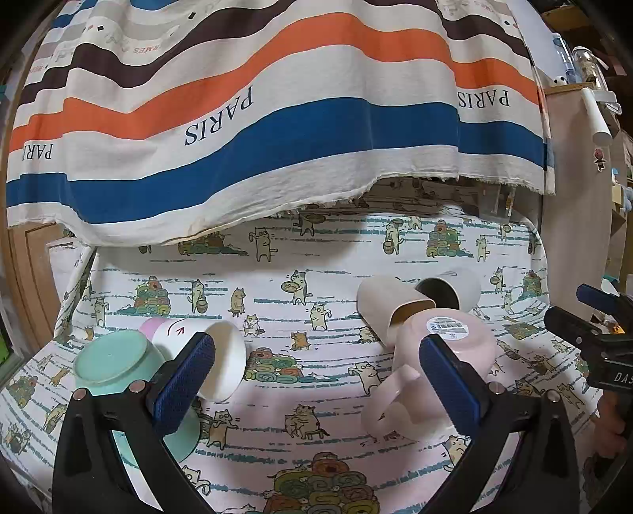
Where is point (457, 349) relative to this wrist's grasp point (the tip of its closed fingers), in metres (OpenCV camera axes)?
(0.094, 0.022, 0.003)

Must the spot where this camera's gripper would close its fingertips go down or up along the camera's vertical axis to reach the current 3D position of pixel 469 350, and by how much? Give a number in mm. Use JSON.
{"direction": "down", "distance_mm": 23}

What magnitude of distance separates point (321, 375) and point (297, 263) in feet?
0.561

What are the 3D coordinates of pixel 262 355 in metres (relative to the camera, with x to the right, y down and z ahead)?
(-0.064, 0.109, 0.272)

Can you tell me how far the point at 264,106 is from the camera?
0.723ft

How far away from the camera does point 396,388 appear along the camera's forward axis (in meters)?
0.139

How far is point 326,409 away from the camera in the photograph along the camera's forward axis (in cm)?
19.4

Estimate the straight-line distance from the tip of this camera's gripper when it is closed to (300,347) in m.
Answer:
0.176

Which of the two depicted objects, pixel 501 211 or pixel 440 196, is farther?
pixel 440 196

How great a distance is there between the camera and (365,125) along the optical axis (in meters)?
0.243

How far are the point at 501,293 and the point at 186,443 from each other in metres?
0.550

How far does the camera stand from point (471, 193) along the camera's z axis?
1.684ft

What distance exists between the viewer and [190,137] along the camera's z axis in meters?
0.272

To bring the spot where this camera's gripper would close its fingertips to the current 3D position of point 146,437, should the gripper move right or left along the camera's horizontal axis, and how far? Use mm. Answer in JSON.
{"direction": "left", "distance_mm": 47}

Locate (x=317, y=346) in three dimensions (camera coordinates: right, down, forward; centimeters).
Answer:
(0.2, 10.4, 29.4)

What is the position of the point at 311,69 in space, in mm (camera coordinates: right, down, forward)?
(-5, -213, 205)

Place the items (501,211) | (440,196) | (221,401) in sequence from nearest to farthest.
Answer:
(221,401)
(501,211)
(440,196)

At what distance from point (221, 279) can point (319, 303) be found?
6.08 inches

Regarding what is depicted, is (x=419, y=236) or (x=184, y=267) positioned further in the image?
(x=419, y=236)

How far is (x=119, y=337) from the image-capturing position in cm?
13.8

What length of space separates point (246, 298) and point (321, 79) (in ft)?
1.020

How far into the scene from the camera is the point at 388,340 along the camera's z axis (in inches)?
11.52

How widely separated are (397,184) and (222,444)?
0.543 meters

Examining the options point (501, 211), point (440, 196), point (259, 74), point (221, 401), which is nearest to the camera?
point (221, 401)

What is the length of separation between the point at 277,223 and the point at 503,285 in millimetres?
452

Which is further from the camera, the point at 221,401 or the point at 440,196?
the point at 440,196

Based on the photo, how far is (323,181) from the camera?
23.9 cm
